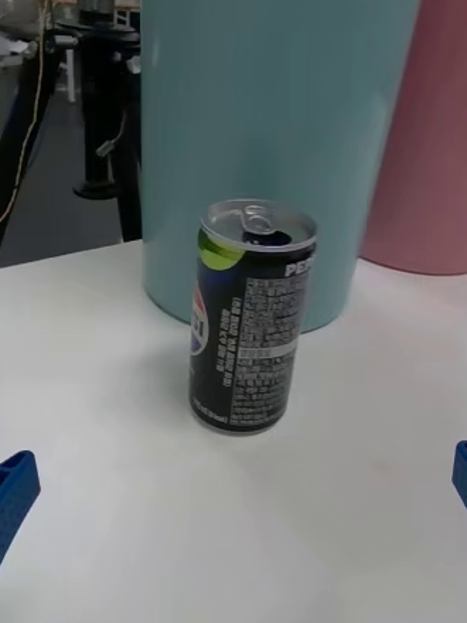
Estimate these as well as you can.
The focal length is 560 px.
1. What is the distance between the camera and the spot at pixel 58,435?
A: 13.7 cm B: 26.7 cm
B
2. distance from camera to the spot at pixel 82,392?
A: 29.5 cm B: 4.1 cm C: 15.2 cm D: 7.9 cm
A
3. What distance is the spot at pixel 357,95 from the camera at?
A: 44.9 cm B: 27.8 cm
B
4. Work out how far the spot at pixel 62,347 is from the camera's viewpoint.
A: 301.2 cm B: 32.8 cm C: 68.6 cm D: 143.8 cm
B
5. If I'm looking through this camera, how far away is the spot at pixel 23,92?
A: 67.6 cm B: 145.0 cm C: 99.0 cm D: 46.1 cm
A
